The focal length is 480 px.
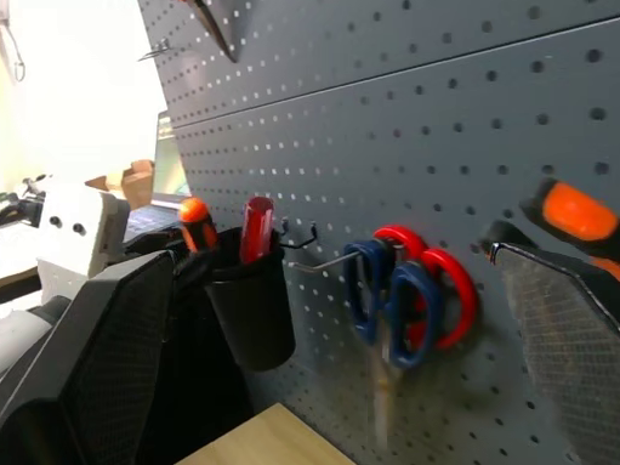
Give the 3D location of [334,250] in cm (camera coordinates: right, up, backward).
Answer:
(2.1, -1.6, -42.1)

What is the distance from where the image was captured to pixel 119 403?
0.244ft

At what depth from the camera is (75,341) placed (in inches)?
2.67

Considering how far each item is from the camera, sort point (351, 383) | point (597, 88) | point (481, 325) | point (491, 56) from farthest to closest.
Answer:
point (351, 383) → point (481, 325) → point (491, 56) → point (597, 88)

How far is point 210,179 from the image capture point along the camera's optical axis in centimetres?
61.3

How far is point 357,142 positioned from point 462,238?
0.341ft

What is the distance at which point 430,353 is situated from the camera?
357 millimetres

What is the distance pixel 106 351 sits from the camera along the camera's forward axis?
7.1 cm

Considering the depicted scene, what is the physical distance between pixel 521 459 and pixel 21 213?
35.3 cm

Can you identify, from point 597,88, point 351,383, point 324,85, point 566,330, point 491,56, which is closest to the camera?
point 566,330

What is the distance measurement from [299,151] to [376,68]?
12.7 cm

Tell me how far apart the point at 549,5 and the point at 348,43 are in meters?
0.136

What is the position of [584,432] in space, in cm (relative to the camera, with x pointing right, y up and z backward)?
(4.4, -3.2, -7.9)

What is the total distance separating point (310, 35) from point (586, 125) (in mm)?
205

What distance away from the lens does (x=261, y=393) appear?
28.59 inches

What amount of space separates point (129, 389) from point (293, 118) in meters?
0.354

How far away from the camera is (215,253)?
0.378 m

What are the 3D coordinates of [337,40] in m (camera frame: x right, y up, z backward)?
(0.019, 0.131, -0.326)

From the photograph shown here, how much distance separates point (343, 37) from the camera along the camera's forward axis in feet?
1.051

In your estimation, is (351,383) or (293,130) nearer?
(293,130)

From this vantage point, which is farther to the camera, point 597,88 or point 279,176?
point 279,176

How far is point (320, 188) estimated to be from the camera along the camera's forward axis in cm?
40.7

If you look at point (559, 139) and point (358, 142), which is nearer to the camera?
point (559, 139)
